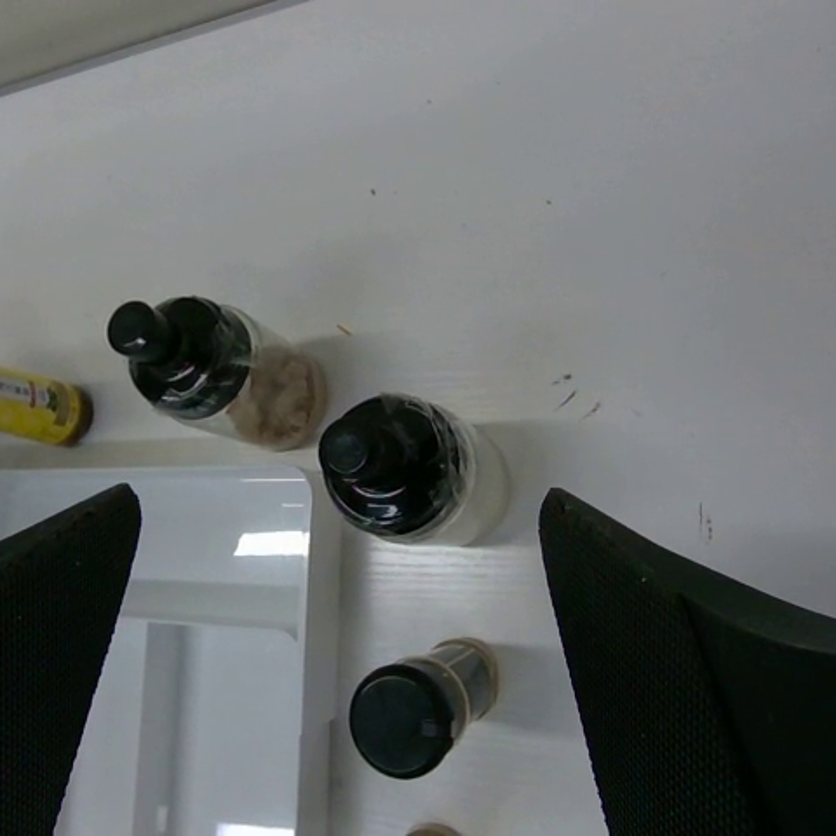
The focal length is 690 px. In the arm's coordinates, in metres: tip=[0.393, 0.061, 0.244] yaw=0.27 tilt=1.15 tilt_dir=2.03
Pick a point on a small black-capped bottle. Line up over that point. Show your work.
Small black-capped bottle: pixel (411, 474)
Where the gripper would land: (525, 546)
Error right in the image ≈ -0.020 m
Error up in the image ≈ 0.022 m
Image right, in the arm's axes = (cos(yaw), sin(yaw)) = (cos(0.27), sin(0.27)) = (0.964, 0.267)
Image up, in the arm's axes = (-sin(yaw), cos(yaw)) = (-0.267, 0.964)
Move = error right * image right + error up * image up = -0.020 * (0.964, 0.267) + 0.022 * (-0.267, 0.964) = (-0.025, 0.016) m
New position = tip + move = (0.393, 0.061) + (-0.025, 0.016) = (0.368, 0.077) m
Length of the move = sqrt((-0.025)^2 + 0.016^2) = 0.030 m
Lined up before moving (within 0.02 m)? 0.030 >= 0.02, so no
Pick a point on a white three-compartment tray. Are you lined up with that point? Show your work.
White three-compartment tray: pixel (215, 701)
Where the gripper would land: (525, 546)
Error right in the image ≈ -0.183 m
Error up in the image ≈ -0.086 m
Image right, in the arm's axes = (cos(yaw), sin(yaw)) = (cos(0.27), sin(0.27)) = (0.964, 0.267)
Image up, in the arm's axes = (-sin(yaw), cos(yaw)) = (-0.267, 0.964)
Move = error right * image right + error up * image up = -0.183 * (0.964, 0.267) + (-0.086) * (-0.267, 0.964) = (-0.153, -0.132) m
New position = tip + move = (0.393, 0.061) + (-0.153, -0.132) = (0.240, -0.071) m
Length of the move = sqrt((-0.153)^2 + (-0.132)^2) = 0.202 m
Lined up (within 0.02 m)? 0.202 >= 0.02, so no
